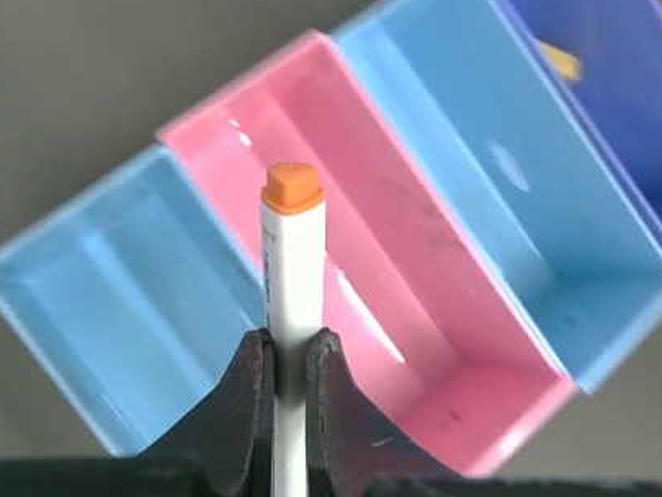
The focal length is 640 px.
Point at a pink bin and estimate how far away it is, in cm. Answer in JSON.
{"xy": [440, 352], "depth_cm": 31.0}
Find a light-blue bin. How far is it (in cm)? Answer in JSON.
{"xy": [437, 51], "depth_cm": 30.0}
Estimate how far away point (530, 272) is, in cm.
32.9
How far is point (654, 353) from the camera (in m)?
0.350
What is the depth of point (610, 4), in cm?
30.0
